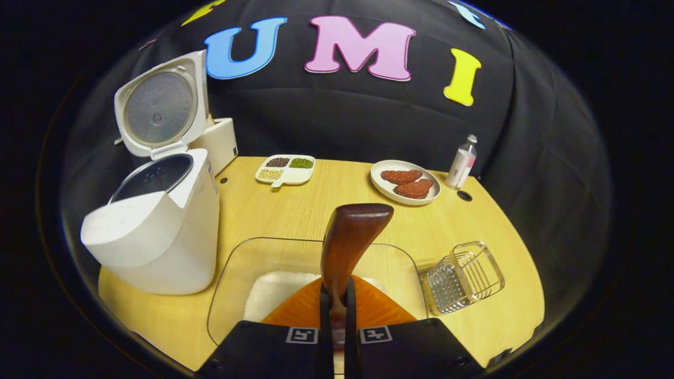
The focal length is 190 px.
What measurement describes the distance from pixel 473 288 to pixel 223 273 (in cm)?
43.6

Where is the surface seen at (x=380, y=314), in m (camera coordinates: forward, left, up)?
(0.076, -0.024, -0.076)

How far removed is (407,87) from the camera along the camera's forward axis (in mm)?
520

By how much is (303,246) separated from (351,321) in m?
0.24

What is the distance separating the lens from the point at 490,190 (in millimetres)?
704

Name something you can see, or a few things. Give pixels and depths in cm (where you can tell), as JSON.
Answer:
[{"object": "wooden spoon", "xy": [350, 239], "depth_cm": 8.7}, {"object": "white box", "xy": [220, 141], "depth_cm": 45.9}, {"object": "wire chopstick holder", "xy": [465, 276]}, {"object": "cooker", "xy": [157, 233]}, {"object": "wooden table", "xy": [289, 210], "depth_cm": 37.9}, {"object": "small bottle", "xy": [461, 162], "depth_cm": 43.8}]

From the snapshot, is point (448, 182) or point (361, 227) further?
point (448, 182)

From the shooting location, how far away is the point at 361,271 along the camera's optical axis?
0.27 meters

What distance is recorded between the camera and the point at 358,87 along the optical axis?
52.8cm

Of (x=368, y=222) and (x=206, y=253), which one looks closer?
(x=368, y=222)

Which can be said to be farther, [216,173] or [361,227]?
[216,173]

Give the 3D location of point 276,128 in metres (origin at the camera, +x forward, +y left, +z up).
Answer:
(0.614, 0.219, 0.252)

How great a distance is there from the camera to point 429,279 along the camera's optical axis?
0.23 meters

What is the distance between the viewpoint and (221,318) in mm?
160

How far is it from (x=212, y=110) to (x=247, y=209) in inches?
20.38

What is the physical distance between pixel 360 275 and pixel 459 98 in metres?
0.77

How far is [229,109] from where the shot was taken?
0.54 m

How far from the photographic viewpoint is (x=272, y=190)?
0.43 metres
